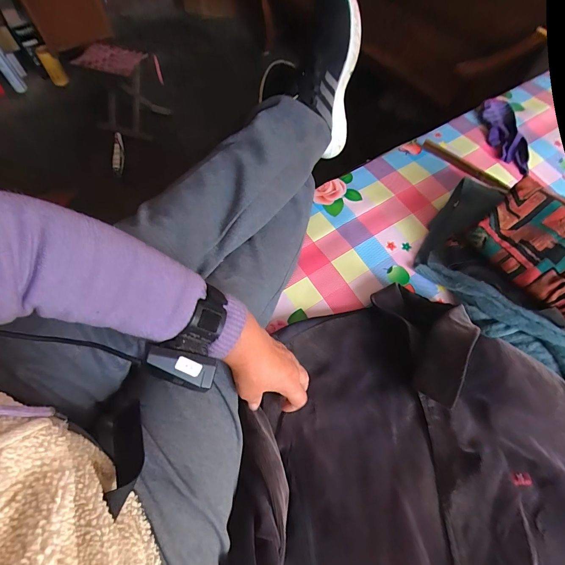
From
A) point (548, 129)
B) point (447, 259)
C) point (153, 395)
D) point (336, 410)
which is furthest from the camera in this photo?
point (548, 129)

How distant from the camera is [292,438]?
459 millimetres

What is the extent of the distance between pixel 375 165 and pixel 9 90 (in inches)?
66.73

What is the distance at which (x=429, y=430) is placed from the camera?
0.472m

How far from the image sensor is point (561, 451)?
17.31 inches

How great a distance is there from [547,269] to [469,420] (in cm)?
24.9

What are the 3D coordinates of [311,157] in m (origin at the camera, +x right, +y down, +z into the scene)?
(0.051, -0.215, 0.582)

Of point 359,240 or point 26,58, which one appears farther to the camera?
point 26,58

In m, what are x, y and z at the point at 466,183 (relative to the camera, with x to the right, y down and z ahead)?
(0.335, -0.181, 0.616)

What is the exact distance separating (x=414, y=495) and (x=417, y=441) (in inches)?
2.57

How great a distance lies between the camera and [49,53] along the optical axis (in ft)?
4.647

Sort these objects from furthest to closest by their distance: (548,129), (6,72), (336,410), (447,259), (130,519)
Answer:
(6,72), (548,129), (447,259), (336,410), (130,519)

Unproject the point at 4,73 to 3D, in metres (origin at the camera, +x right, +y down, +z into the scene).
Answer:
(-1.201, -0.903, 1.461)

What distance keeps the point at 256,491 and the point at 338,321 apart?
0.257 meters

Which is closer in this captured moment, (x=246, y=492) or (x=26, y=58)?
(x=246, y=492)

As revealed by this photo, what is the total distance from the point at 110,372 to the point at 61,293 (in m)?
0.153

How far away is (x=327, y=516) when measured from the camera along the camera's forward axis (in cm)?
41.5

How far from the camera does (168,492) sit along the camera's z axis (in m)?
0.324

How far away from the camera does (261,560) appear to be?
0.353 m

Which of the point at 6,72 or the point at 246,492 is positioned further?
the point at 6,72

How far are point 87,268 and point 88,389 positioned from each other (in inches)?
7.06

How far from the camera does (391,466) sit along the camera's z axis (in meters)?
0.454

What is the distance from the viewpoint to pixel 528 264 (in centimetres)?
50.1
